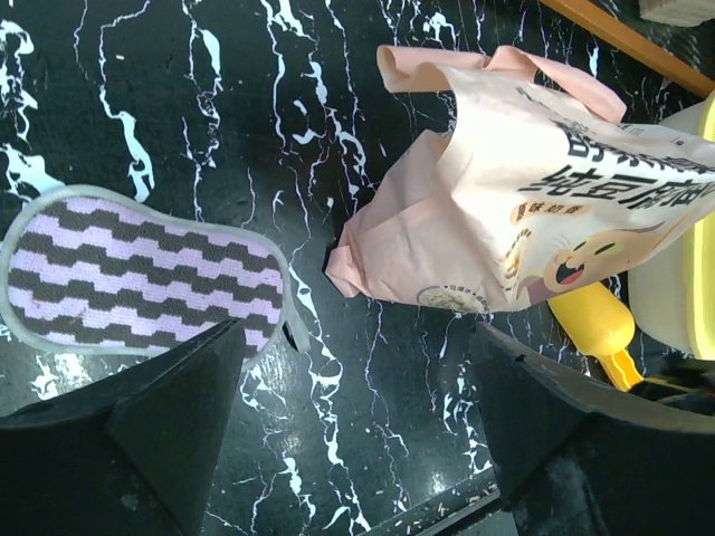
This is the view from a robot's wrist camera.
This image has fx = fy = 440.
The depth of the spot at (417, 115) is 342 millimeters.
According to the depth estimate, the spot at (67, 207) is 230 millimeters from the camera.
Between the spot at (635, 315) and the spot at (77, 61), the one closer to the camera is the spot at (77, 61).
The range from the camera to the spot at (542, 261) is 263 millimeters.
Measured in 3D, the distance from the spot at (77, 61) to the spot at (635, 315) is 532 millimeters.
